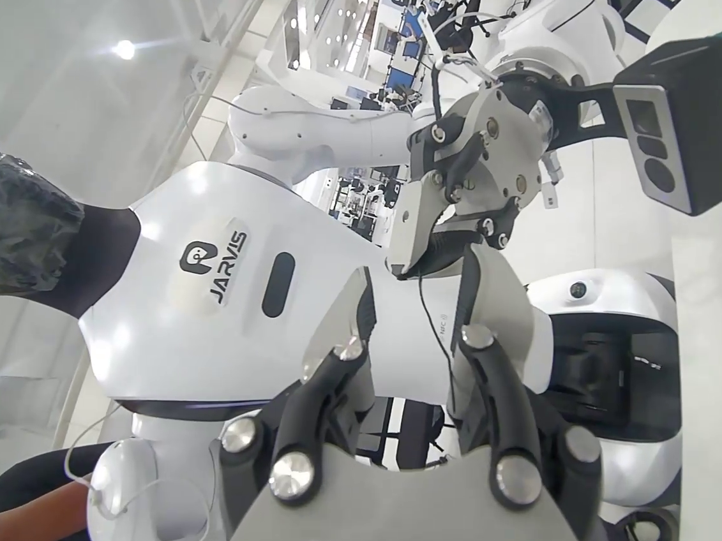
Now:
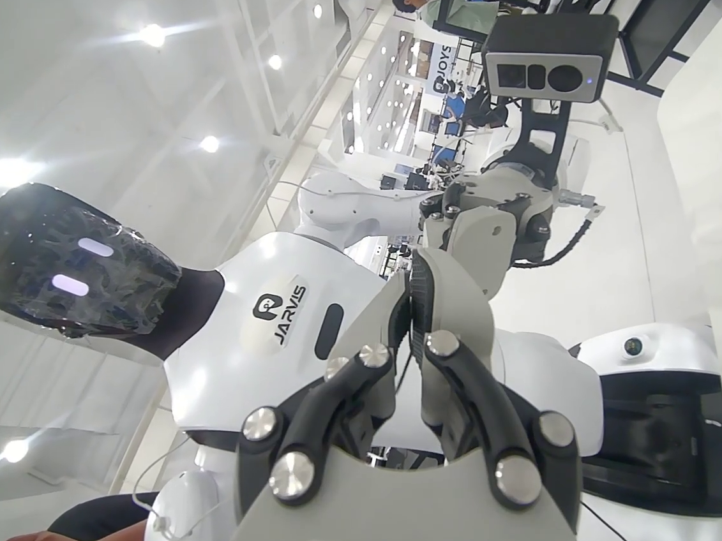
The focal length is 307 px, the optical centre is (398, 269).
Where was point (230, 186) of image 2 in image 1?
[153, 102]
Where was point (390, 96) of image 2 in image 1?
[341, 3]
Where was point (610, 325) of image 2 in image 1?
[556, 265]
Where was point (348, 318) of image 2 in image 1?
[302, 271]
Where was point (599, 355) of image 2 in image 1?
[546, 296]
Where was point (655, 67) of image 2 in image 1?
[635, 4]
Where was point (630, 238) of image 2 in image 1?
[581, 183]
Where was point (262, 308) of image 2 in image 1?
[191, 259]
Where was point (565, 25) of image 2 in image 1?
out of view
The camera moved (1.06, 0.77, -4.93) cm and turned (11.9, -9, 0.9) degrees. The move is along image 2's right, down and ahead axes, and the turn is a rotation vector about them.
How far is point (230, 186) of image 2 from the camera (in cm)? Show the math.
Match in image 1: (153, 102)
Lens distortion: too large to triangulate
Depth by eye ≈ 404.2 cm
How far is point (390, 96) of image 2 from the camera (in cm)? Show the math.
Match in image 1: (341, 3)
Lens distortion: too large to triangulate
Depth by eye ≈ 608.5 cm
